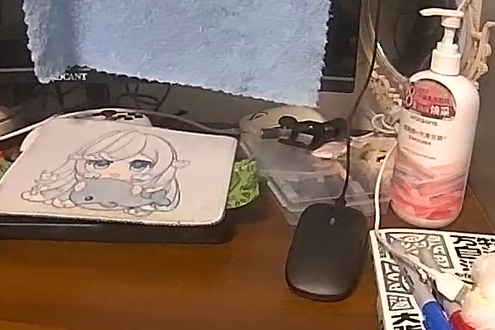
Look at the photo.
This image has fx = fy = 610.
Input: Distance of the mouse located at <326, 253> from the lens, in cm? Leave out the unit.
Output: 47.6
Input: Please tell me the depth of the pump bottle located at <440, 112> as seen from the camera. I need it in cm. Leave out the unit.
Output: 49.5
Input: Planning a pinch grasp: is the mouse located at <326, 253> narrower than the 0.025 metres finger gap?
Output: Nope.
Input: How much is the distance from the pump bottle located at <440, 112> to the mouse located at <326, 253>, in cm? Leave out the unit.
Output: 15.9
